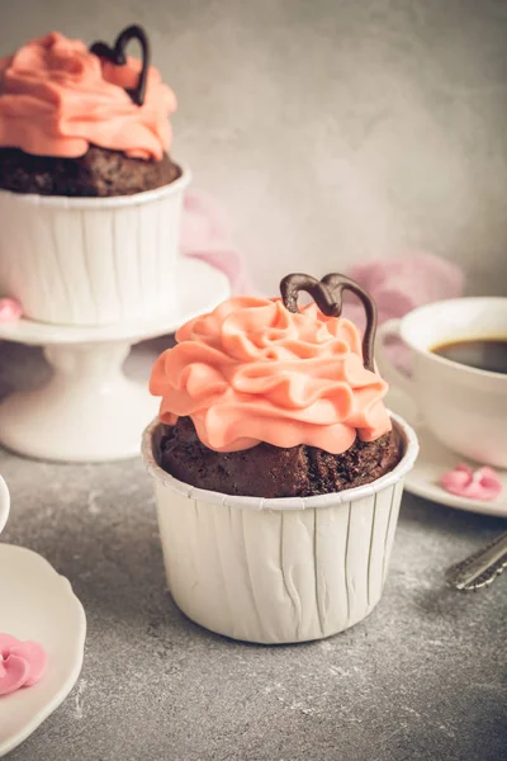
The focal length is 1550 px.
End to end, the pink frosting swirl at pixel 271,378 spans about 58 millimetres.
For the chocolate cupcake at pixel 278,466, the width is 66 millimetres.
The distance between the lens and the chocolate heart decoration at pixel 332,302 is 404 millimetres.
